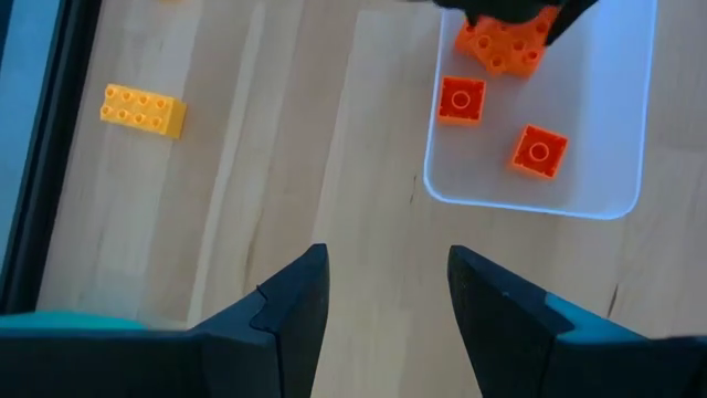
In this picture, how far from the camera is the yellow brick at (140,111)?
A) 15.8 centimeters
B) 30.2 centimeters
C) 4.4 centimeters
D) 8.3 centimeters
B)
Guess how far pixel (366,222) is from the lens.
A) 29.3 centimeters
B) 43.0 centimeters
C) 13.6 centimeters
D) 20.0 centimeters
A)
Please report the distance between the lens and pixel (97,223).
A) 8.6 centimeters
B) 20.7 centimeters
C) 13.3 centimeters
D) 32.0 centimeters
D)
